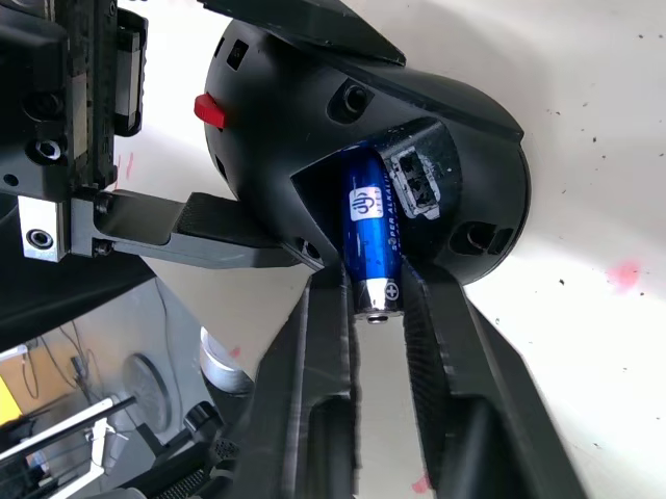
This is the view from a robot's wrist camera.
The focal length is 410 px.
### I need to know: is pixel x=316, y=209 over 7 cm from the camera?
yep

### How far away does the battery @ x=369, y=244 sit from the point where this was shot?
approximately 10 cm

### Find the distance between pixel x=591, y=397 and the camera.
approximately 11 cm

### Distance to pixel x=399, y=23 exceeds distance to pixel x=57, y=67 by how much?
approximately 3 cm

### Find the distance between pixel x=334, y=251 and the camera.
approximately 10 cm

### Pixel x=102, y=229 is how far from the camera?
approximately 11 cm

